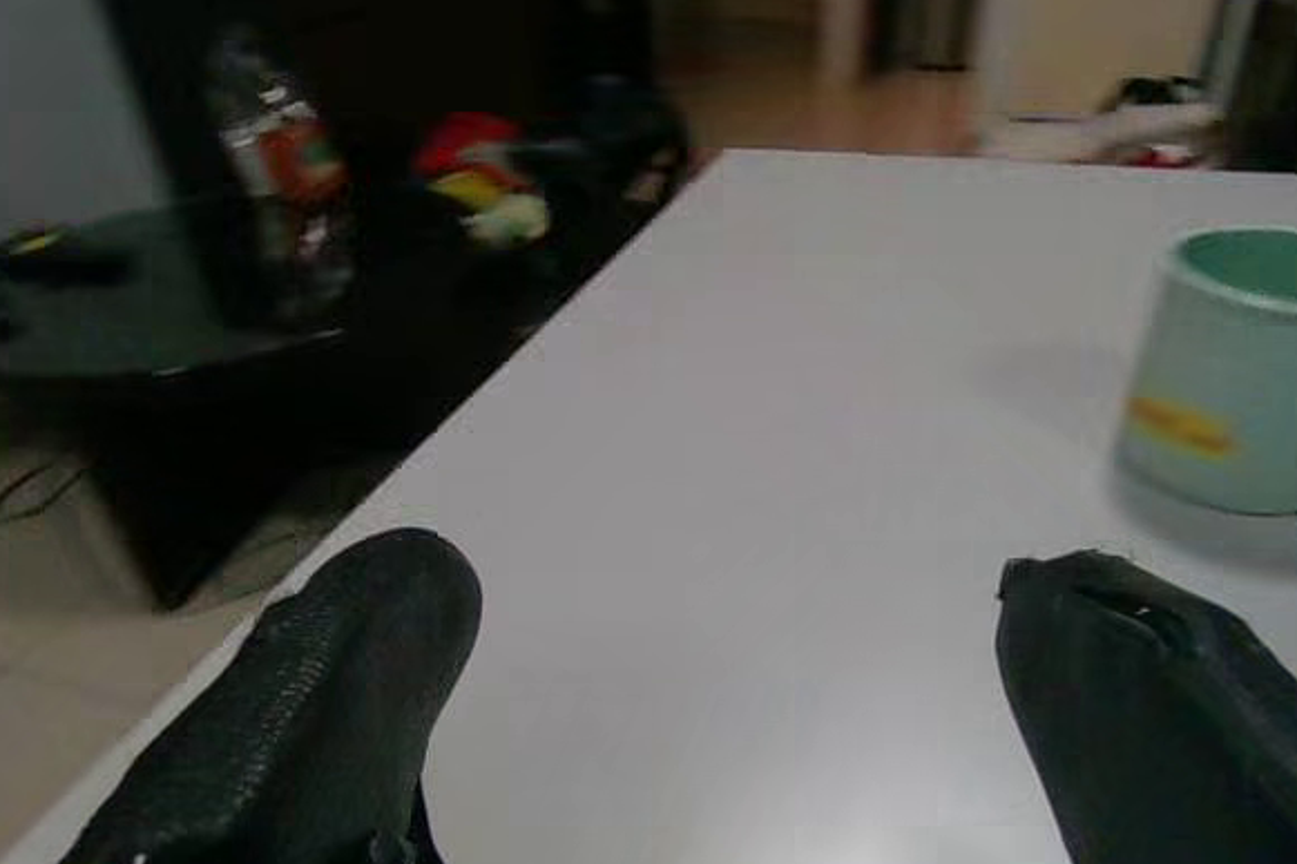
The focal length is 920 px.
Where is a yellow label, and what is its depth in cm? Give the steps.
Pixel: (1166, 420)
Edges: (1128, 408), (1236, 444)
Span in pixels = √((1236 - 1128)² + (444 - 408)²) = 114 px
True span ≈ 3.8 cm
Distance = focal length × true span / span in pixels = 920 × 3.8 / 114 = 30.7 cm
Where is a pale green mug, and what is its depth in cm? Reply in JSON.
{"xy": [1244, 416], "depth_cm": 30.4}
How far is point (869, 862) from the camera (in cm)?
22.9
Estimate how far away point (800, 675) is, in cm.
27.7
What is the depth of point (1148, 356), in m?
0.328
